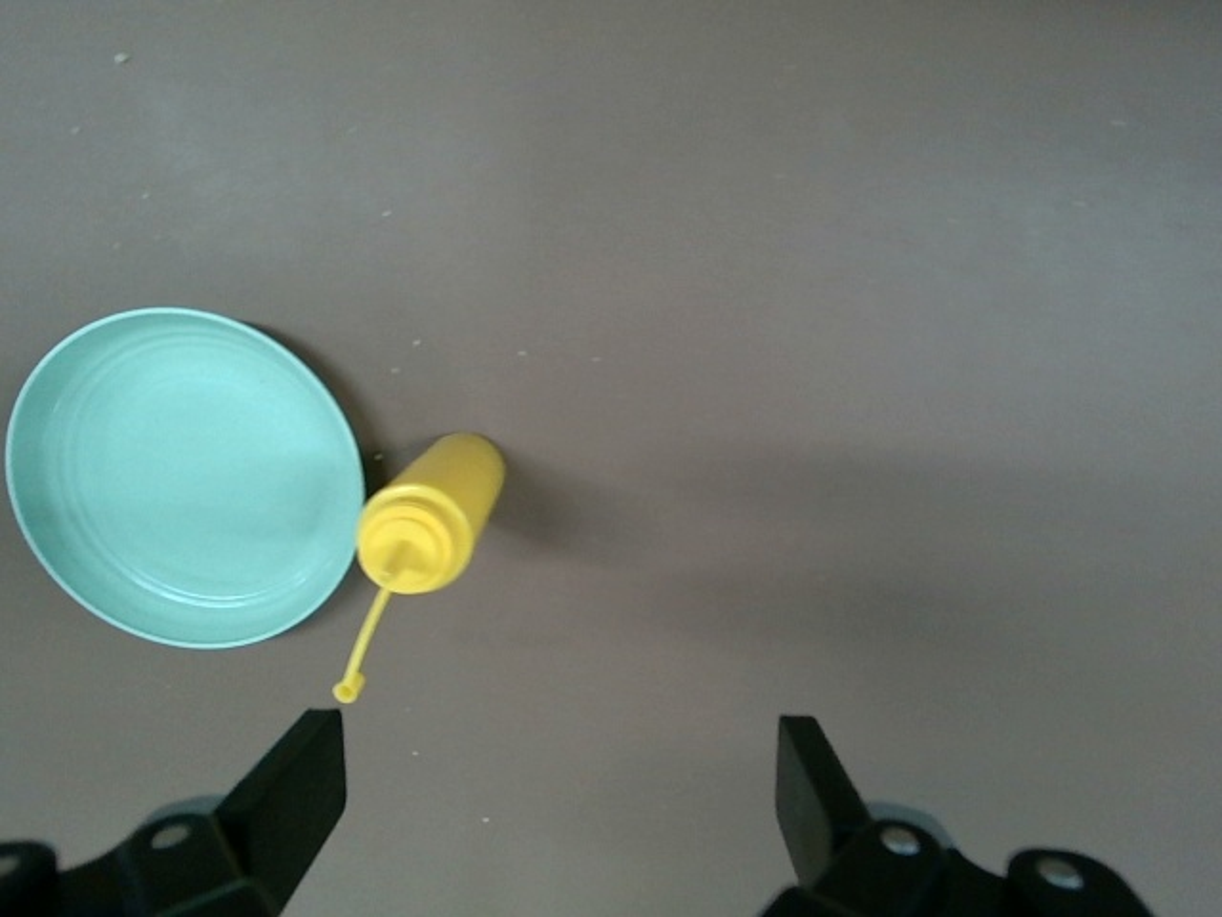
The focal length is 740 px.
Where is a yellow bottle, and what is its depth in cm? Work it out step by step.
Location: (436, 514)
Endpoints: (360, 525), (435, 589)
Apparent size = √((435 - 360)² + (589 - 525)²) = 99 px
Actual size ≈ 4.0 cm
Depth = focal length · actual size / apparent size = 740 · 4.0 / 99 = 29.9 cm
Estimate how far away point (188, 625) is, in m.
0.441
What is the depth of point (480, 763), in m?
0.487
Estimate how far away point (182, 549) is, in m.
0.443
